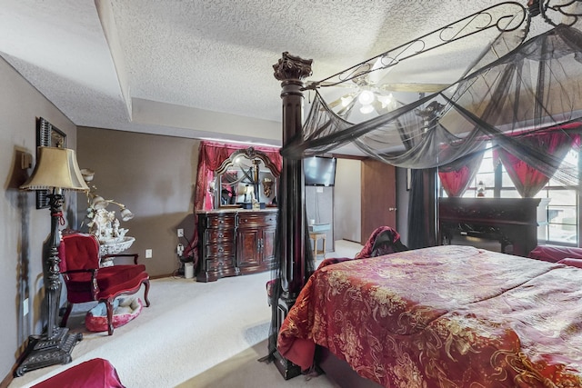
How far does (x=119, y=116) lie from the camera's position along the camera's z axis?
123 inches

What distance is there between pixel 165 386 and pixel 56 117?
283cm

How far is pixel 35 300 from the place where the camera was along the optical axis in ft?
7.28

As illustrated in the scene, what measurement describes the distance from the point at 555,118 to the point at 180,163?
13.9 ft

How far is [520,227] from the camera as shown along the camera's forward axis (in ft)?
11.4

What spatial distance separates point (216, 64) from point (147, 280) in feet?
7.82

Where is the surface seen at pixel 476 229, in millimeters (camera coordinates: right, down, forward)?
(2758, 529, 3943)

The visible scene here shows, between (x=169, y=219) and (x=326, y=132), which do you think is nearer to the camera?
(x=326, y=132)

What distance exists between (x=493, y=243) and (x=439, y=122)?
116 inches

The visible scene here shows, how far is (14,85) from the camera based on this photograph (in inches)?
74.0

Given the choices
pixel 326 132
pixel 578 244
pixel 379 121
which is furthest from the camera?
pixel 578 244

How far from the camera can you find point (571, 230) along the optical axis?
9.67 feet

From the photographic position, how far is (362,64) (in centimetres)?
207

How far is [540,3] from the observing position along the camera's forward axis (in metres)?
1.10

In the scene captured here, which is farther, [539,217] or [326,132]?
[539,217]

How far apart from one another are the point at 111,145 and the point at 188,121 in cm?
115

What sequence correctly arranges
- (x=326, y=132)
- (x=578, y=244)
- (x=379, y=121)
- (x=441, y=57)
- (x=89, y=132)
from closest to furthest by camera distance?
1. (x=379, y=121)
2. (x=326, y=132)
3. (x=441, y=57)
4. (x=578, y=244)
5. (x=89, y=132)

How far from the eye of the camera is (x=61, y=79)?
2072 mm

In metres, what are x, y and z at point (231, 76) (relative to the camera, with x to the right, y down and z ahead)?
(-0.63, -1.23, 2.78)

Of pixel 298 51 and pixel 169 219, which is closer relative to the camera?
pixel 298 51

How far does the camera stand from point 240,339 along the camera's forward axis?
2367 millimetres

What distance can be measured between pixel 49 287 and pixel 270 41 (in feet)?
8.72

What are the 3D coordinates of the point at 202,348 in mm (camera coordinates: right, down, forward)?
(-746, 1301, 2227)
